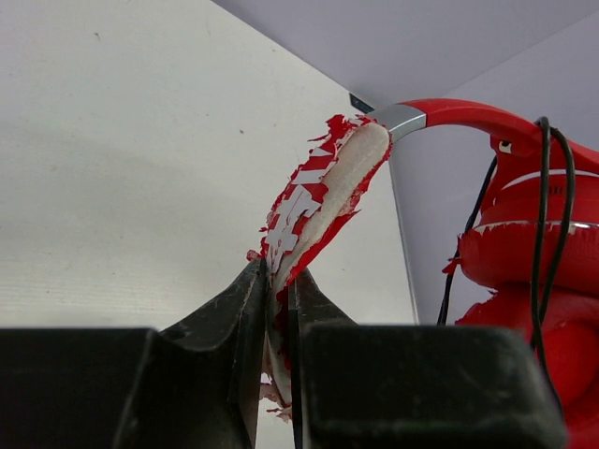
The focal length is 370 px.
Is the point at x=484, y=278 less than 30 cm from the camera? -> Yes.
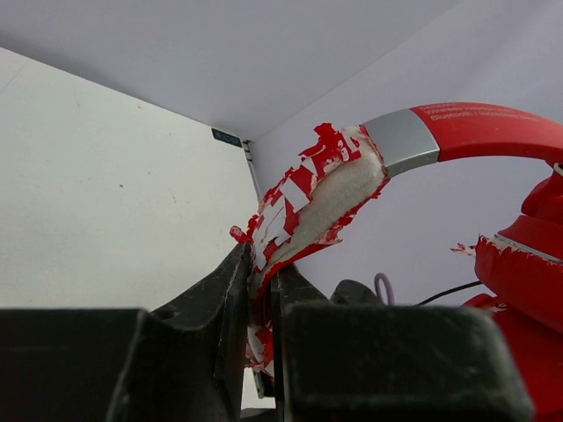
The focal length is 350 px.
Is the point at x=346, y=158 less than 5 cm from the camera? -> No.
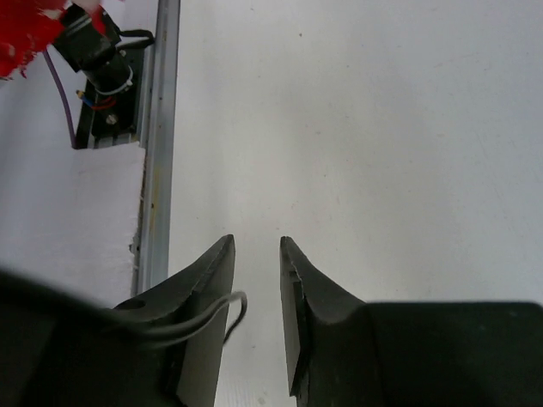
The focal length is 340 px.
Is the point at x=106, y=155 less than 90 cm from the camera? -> Yes.
